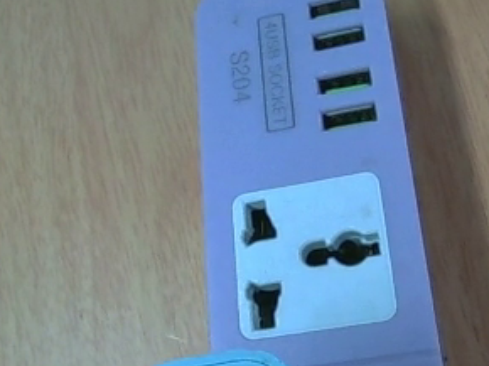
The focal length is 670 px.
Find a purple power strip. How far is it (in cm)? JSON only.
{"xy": [267, 139], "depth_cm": 15.6}
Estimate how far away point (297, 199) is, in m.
0.15
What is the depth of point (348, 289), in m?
0.14
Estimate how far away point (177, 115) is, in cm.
19.9
